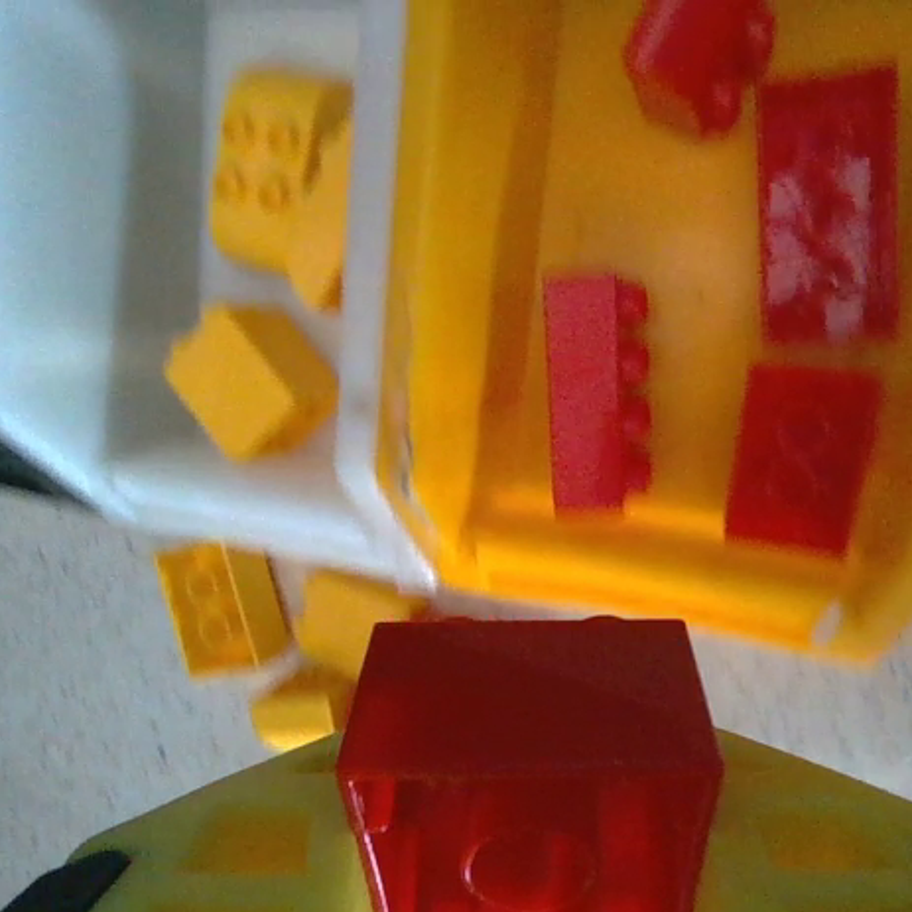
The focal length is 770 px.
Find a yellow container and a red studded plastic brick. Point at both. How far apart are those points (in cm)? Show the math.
Yellow container: at (534, 168), depth ≈ 21.6 cm
Red studded plastic brick: at (530, 763), depth ≈ 6.4 cm
Gap in the image plane ≈ 11.1 cm
Depth gap = 21.6 − 6.4 = 15.2 cm
Straight-line distance = √(gap in the image plane² + depth gap²) = √(11.1² + 15.2²) = 18.8 cm
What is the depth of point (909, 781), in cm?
22.9
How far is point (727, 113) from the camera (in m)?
0.199
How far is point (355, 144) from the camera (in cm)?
16.3
